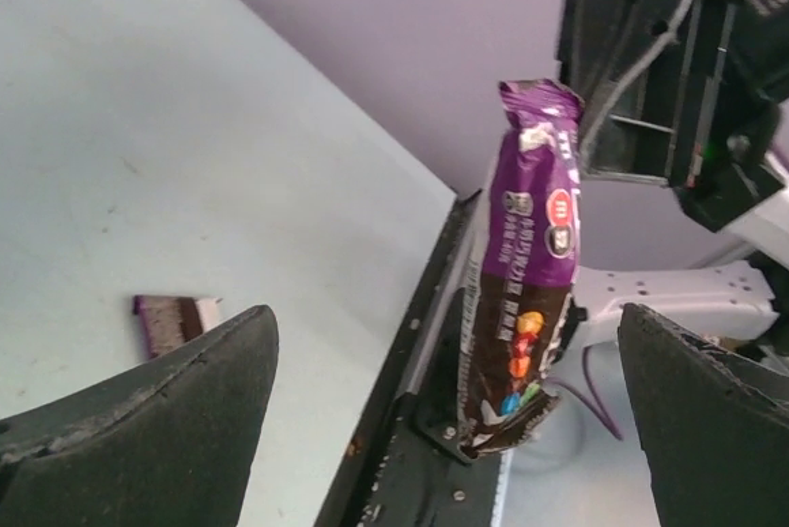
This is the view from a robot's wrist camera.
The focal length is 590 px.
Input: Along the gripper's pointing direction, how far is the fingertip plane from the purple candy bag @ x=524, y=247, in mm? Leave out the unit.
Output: 29
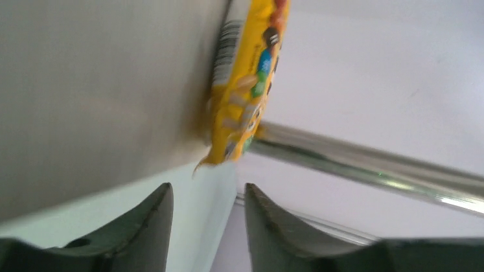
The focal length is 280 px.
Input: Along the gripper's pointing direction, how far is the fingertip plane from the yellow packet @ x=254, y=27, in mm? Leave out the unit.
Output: 94
